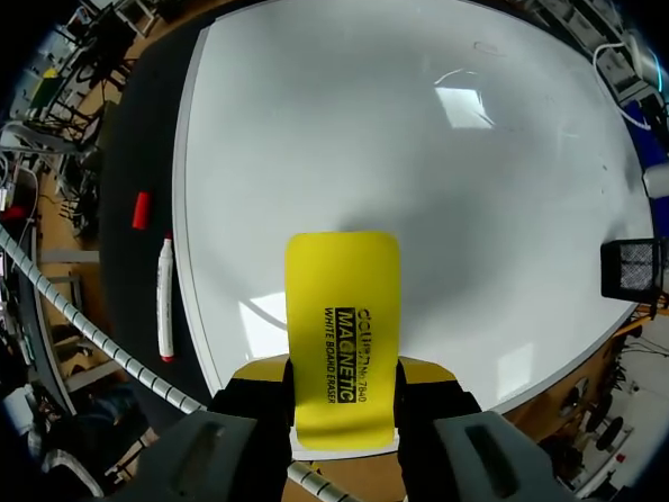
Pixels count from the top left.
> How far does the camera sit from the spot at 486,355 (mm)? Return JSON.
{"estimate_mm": 164}
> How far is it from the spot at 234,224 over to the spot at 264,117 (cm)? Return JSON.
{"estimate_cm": 9.9}
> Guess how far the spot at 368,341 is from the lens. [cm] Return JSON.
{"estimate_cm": 8.6}
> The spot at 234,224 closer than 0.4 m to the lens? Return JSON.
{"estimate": true}
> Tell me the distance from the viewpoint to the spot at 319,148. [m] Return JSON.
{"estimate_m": 0.177}
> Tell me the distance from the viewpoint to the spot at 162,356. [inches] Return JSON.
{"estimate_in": 6.9}
